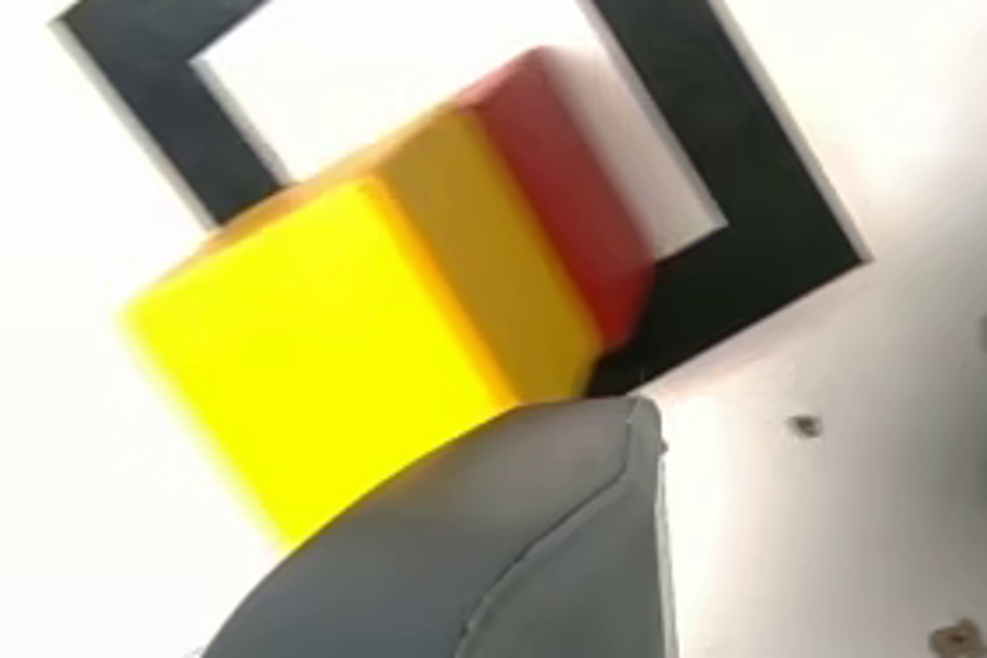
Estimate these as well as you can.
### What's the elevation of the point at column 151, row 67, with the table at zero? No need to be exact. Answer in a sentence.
The point at column 151, row 67 is 0 centimeters above the table.

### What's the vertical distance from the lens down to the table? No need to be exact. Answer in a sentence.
The lens's height over the table is 23 centimeters.

